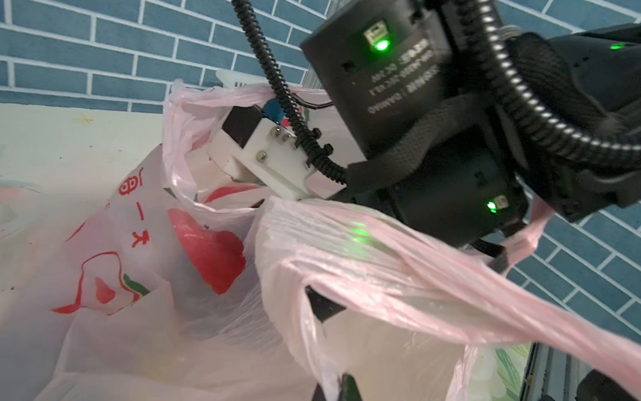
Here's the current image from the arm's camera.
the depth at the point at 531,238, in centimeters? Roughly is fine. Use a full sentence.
The point at 531,238 lies at roughly 13 centimeters from the camera.
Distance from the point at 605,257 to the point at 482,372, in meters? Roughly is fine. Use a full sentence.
The direct distance between the point at 482,372 and the point at 605,257 works out to 0.31 meters.
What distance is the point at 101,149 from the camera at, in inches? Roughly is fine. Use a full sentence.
Seen from the camera, the point at 101,149 lies at a depth of 18 inches.
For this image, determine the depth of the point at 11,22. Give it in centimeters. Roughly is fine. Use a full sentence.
Measured from the camera, the point at 11,22 is 43 centimeters away.
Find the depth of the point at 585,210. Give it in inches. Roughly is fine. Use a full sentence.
Along the camera's viewing axis, the point at 585,210 is 5 inches out.
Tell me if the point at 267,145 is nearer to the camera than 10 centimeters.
no
